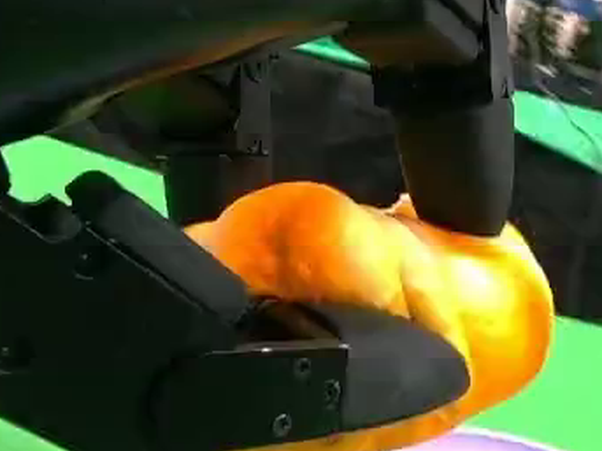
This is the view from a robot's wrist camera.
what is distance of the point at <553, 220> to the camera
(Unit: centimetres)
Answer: Approximately 87.1 cm
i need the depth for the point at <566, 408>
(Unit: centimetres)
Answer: Approximately 38.4 cm
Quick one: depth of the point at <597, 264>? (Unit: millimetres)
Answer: Approximately 858 mm
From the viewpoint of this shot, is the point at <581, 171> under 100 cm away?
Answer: Yep
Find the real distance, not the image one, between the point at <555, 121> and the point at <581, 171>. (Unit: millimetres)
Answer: Approximately 131 mm
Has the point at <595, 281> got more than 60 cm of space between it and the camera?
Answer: Yep
